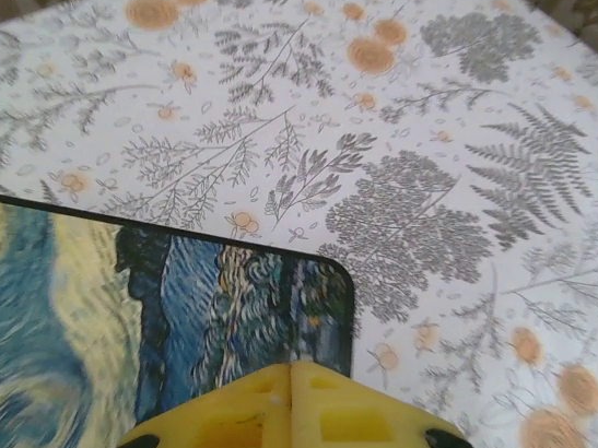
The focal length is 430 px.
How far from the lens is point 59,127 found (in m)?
0.27

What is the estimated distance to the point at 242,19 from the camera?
35.2 centimetres

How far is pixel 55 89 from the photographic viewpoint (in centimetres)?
28.5

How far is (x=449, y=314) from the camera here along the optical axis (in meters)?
0.27

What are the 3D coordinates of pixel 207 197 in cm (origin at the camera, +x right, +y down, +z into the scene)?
(-5.9, -1.7, 27.1)

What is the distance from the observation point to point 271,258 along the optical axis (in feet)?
0.53

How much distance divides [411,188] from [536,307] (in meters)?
0.11

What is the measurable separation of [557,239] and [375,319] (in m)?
0.16

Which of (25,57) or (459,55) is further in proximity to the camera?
(459,55)

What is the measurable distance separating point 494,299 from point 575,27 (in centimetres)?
38.1

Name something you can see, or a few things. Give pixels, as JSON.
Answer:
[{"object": "painted box", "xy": [40, 328]}]

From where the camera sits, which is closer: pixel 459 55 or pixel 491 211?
pixel 491 211

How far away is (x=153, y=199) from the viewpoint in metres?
0.26

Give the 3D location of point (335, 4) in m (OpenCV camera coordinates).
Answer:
(0.032, -0.197, 0.385)

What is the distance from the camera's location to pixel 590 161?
35.6 centimetres

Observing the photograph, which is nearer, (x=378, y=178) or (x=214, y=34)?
(x=378, y=178)

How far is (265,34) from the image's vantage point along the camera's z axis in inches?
13.76

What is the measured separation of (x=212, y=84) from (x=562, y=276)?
28.4 cm
